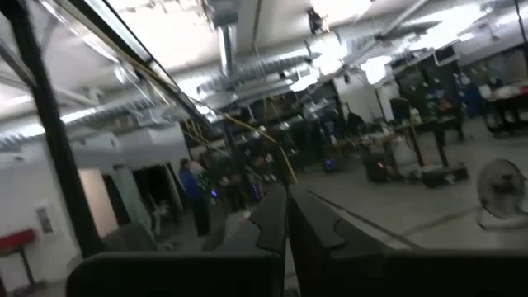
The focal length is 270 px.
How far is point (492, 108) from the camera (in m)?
4.930
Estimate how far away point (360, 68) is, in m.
5.127
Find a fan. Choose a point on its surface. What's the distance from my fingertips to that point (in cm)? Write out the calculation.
Where the fingertips would meet: pixel (288, 195), depth ≈ 10.9 cm
Fan: pixel (501, 184), depth ≈ 247.2 cm
Forward = object depth - fingertip depth = 247.2 - 10.9 = 236.3 cm
Right of the fingertips ≈ 222.1 cm
Down from the fingertips ≈ 30.6 cm
Straight-line distance = √(forward² + right² + down²) = √(236.3² + 222.1² + 30.6²) = 325.7 cm
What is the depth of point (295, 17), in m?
3.149
